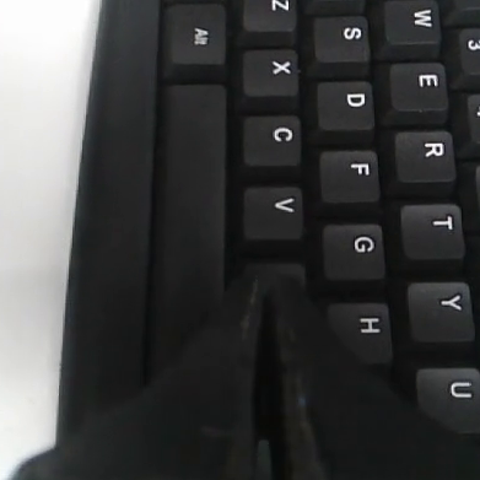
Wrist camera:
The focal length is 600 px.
axial distance tip to the keyboard seen at (377, 109) (centimeters): 5.5
hand lateral shift for the keyboard seen at (377, 109) (centimeters): right: 3.1
